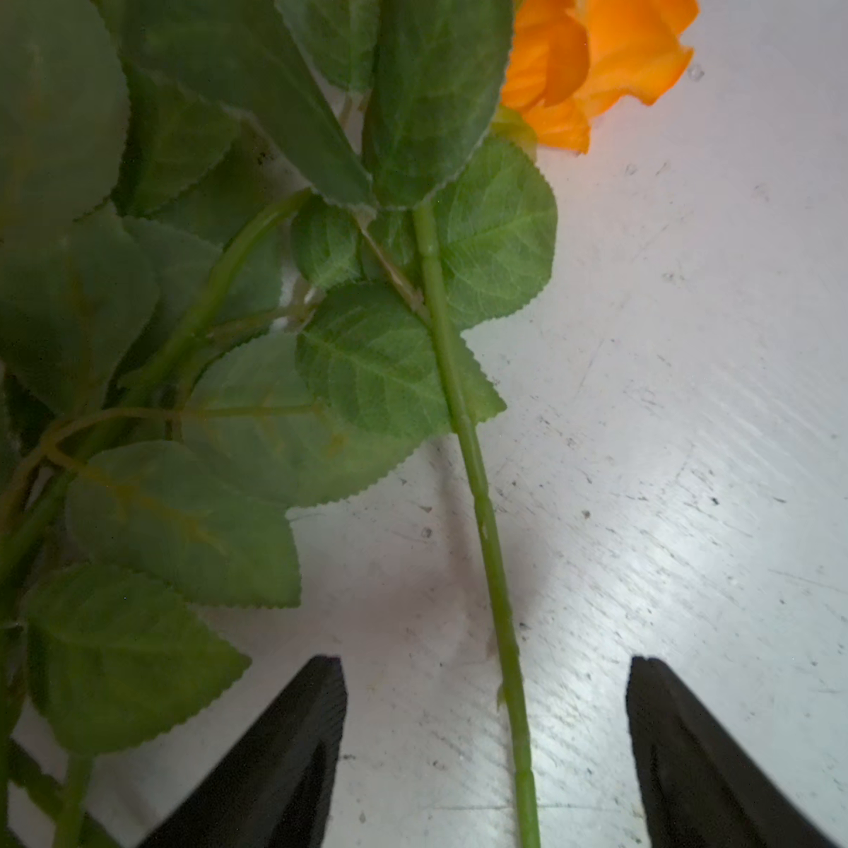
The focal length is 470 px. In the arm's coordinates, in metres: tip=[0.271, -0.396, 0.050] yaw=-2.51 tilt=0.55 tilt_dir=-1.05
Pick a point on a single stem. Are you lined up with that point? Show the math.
Single stem: pixel (479, 514)
Where the gripper would land: (472, 623)
Gap right in the picture ≈ 0.001 m
Gap up in the picture ≈ 0.029 m
Picture right, in the arm's axes = (cos(yaw), sin(yaw)) = (cos(-2.51), sin(-2.51)) = (-0.807, -0.590)
Picture up, in the arm's axes = (-sin(yaw), cos(yaw)) = (0.590, -0.807)
Move = gap right × picture right + gap up × picture up = 0.001 × (-0.807, -0.590) + 0.029 × (0.590, -0.807) = (0.016, -0.024) m
New position = tip + move = (0.271, -0.396) + (0.016, -0.024) = (0.287, -0.420) m
Distance to move = √(0.016² + (-0.024)²) = 0.029 m
Lined up (within 0.02 m)? 0.029 ≥ 0.02, so no
